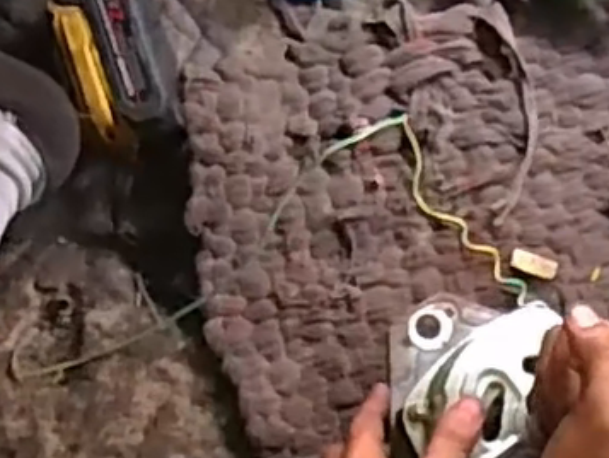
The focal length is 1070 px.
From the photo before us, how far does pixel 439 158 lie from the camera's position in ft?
2.21

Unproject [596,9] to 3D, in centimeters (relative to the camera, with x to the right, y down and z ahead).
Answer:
(18.7, -14.0, 68.2)

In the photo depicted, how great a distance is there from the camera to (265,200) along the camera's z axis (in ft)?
2.21

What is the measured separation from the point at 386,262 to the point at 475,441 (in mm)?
166

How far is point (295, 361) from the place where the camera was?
25.99 inches

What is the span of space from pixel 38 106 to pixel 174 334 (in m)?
0.17

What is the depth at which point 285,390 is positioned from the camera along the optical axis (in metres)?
0.66

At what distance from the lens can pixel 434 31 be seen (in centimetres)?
67.9

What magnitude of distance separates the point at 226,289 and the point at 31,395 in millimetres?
146

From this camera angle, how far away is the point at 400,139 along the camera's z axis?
0.68 m

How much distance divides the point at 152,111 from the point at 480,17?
0.22 m

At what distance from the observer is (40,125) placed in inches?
23.39

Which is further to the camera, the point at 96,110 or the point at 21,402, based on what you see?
the point at 21,402

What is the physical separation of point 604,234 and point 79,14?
343 mm

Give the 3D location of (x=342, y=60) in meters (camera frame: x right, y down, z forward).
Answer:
(0.024, -0.106, 0.680)

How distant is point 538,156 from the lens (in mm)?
669

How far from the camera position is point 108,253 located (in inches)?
27.37

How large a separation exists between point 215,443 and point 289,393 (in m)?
0.06

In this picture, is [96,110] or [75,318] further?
[75,318]

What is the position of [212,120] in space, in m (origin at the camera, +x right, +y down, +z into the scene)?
(-0.055, -0.065, 0.651)
